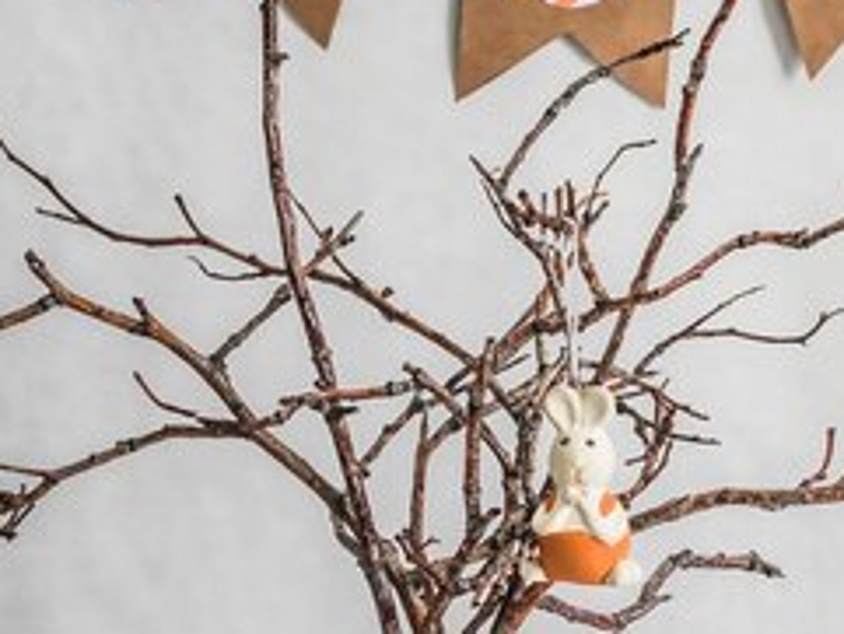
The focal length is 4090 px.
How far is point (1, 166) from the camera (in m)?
1.573
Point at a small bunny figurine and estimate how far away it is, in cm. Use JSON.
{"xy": [583, 495], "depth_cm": 127.0}
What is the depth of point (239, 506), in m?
1.608
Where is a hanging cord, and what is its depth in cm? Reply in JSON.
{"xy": [562, 264], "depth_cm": 129.3}
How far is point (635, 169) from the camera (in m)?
1.623
